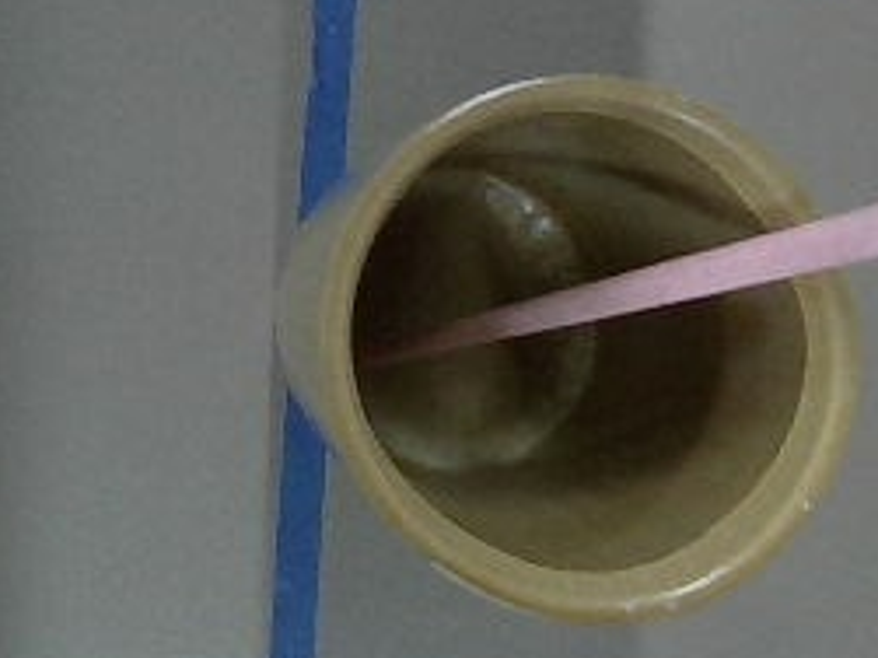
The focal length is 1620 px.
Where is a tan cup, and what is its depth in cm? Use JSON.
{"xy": [620, 470], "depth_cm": 30.9}
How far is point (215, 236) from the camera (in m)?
0.371
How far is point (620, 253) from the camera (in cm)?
33.7
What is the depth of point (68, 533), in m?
0.365
